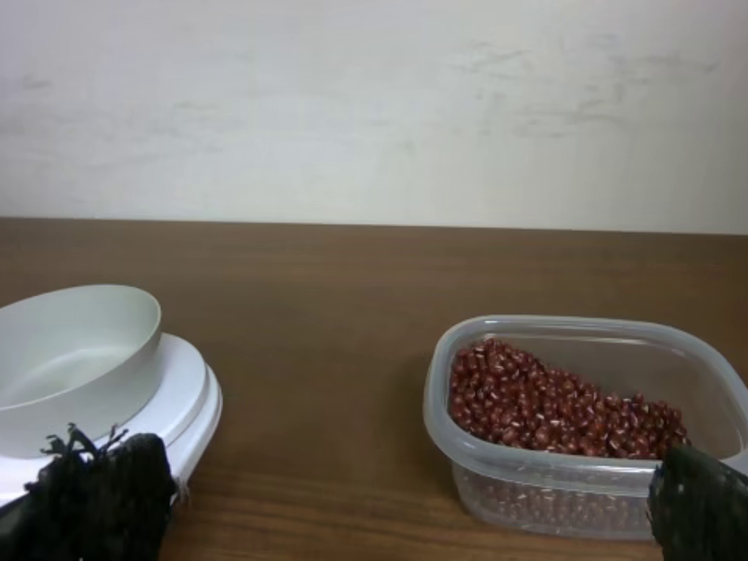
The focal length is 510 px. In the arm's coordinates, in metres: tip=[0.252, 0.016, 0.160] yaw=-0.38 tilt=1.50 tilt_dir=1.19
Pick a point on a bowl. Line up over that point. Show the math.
Bowl: pixel (45, 366)
Spot straight below the gripper: below the picture
Offset right in the picture ≈ -0.249 m
Offset up in the picture ≈ 0.193 m
Picture right, in the arm's axes = (cos(yaw), sin(yaw)) = (cos(-0.38), sin(-0.38)) = (0.929, -0.371)
Picture up, in the arm's axes = (-sin(yaw), cos(yaw)) = (0.371, 0.929)
Move = offset right * picture right + offset up * picture up = -0.249 * (0.929, -0.371) + 0.193 * (0.371, 0.929) = (-0.160, 0.272) m
New position = tip + move = (0.252, 0.016) + (-0.160, 0.272) = (0.092, 0.288) m
Length of the move = sqrt((-0.160)^2 + 0.272^2) = 0.316 m
Lined up before the move (within 0.02 m)? 0.316 >= 0.02, so no
